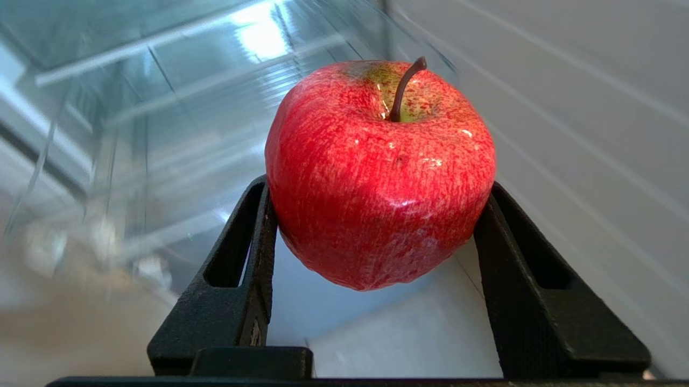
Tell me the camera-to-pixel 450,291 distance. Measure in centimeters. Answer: 116.4
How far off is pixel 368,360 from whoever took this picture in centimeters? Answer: 107.8
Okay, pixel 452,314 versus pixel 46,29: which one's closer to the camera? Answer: pixel 46,29
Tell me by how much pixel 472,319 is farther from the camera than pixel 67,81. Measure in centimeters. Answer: 63.1
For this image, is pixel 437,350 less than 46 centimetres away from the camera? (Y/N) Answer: N
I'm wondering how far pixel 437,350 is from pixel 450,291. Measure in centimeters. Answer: 19.8
